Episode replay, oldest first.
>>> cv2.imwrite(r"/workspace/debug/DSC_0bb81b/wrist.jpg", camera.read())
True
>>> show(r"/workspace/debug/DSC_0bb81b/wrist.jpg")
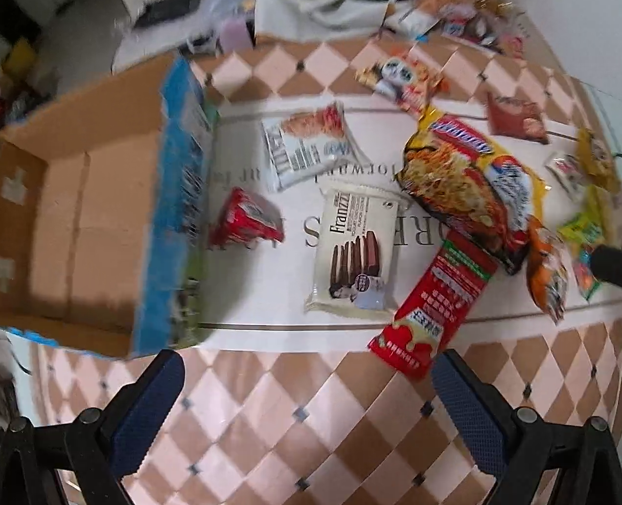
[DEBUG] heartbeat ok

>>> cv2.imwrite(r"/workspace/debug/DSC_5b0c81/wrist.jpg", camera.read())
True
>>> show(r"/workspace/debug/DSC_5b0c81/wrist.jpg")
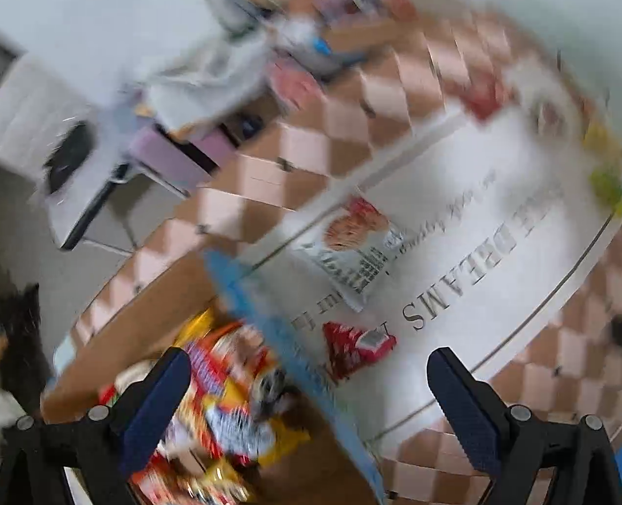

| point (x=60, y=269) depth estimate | 121.9 centimeters |
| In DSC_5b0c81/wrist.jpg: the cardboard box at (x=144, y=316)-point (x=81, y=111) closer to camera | the cardboard box at (x=144, y=316) |
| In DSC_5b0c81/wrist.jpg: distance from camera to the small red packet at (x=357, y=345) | 27.9 centimeters |
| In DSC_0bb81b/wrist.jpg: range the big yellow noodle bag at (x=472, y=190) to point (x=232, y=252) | 22.6 centimeters |
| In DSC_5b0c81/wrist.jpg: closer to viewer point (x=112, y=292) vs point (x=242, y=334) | point (x=242, y=334) |
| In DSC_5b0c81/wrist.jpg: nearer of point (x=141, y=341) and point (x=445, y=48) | point (x=141, y=341) |
